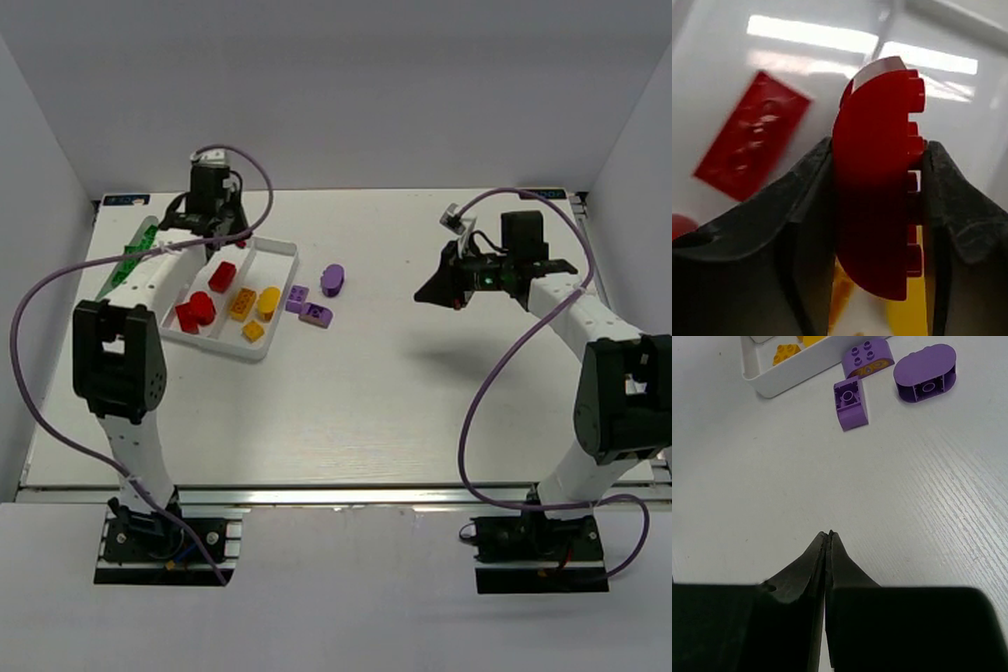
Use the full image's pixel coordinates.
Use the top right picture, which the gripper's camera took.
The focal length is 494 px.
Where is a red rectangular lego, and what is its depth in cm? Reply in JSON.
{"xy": [752, 135], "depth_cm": 24.8}
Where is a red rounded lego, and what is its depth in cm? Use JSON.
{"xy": [878, 123], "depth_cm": 12.4}
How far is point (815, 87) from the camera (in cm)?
27.8
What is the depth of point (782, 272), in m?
0.075
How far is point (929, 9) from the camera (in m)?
0.280
